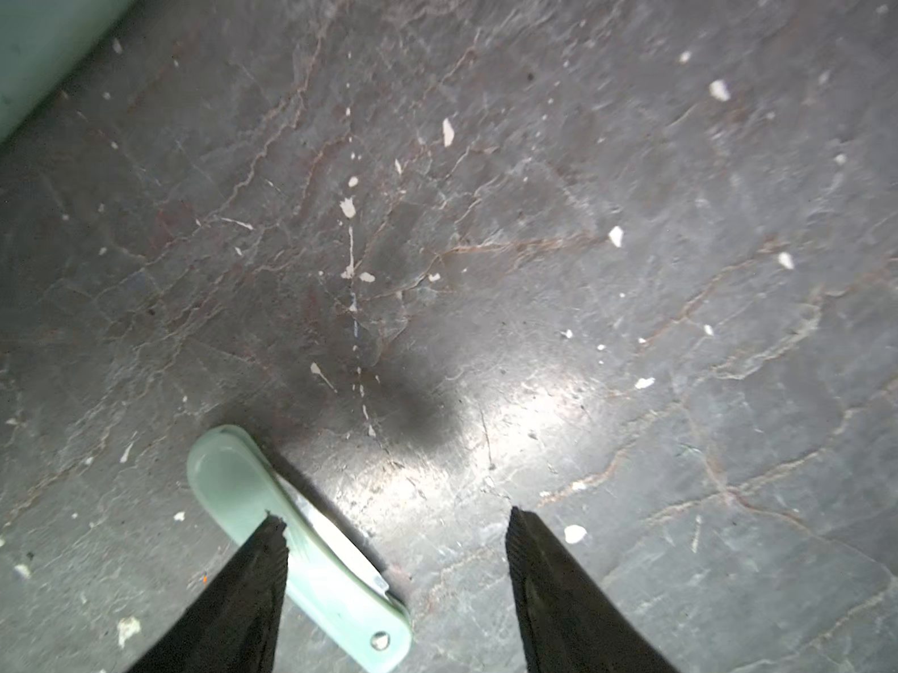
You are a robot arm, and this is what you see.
does the gripper need to shift left to line up with the folded mint knife at column 304, row 549
Reply YES or NO.
Answer: YES
vertical offset of the folded mint knife at column 304, row 549 from the tool axis in the gripper frame in inches?
Answer: down by 1.0 inches
